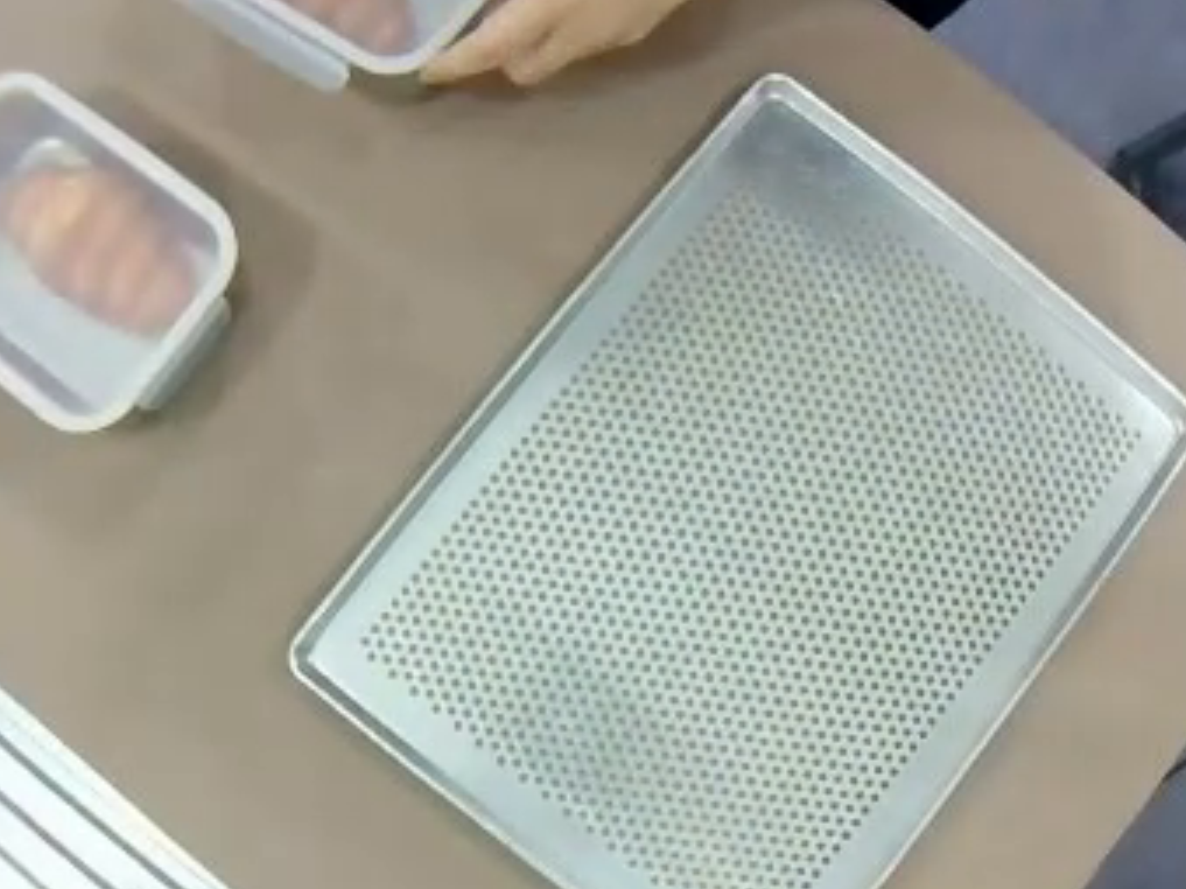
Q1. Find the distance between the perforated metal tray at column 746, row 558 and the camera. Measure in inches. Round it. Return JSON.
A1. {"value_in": 25}

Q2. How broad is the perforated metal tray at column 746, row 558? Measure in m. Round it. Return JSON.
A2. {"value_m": 0.41}

